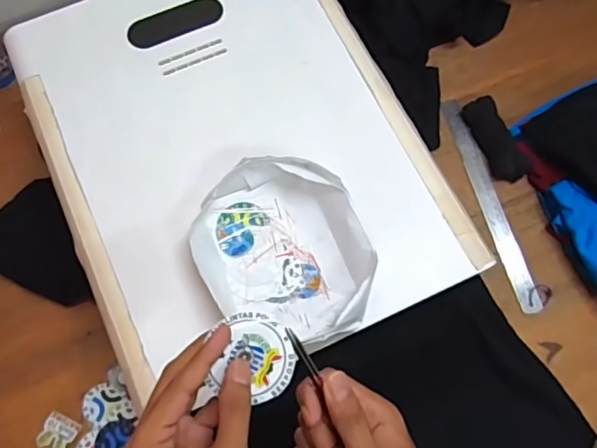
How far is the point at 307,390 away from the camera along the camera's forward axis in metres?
0.380

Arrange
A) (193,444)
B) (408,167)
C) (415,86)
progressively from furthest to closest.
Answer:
(415,86) > (408,167) > (193,444)

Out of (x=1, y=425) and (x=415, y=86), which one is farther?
(x=415, y=86)

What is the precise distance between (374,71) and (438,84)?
229 mm

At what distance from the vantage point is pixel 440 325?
68.9cm

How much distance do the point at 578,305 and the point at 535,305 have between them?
0.057 meters

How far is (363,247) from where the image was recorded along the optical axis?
0.529 m

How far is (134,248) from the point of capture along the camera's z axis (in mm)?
551

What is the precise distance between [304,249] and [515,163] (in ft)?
1.269

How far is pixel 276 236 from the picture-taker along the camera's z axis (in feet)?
1.850

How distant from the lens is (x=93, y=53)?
0.610m

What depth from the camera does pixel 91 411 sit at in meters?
0.648

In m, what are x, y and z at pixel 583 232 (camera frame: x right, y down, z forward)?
(0.367, 0.009, 0.734)

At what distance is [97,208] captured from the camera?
558 millimetres

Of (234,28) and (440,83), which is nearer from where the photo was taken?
(234,28)

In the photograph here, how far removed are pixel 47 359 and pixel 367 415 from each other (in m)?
0.468

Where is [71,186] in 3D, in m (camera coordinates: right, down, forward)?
(-0.253, -0.042, 0.566)

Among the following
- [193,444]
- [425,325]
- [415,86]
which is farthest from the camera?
[415,86]

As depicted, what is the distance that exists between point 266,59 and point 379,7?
260 mm

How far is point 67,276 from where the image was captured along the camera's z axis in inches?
27.09

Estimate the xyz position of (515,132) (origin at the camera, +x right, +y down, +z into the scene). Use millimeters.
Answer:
(310, -133, 795)

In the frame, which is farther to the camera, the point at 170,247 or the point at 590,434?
the point at 590,434

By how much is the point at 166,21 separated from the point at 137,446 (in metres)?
0.501
